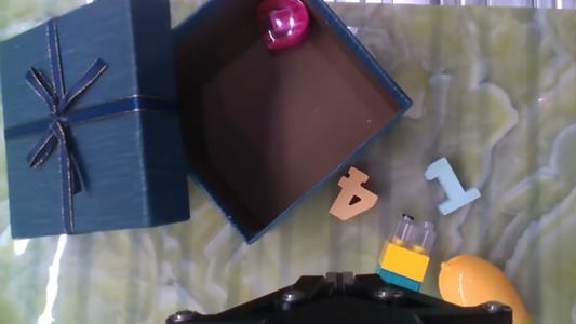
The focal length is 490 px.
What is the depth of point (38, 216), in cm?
34.2
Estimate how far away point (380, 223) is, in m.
0.389
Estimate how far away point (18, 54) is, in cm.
35.2
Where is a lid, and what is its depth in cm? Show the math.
Pixel: (79, 127)
Edge pixels: (80, 8), (101, 230)
Span in pixels = √((101 - 80)² + (230 - 8)²) = 223 px
True span ≈ 14.7 cm
Distance = focal length × true span / span in pixels = 490 × 14.7 / 223 = 32.3 cm
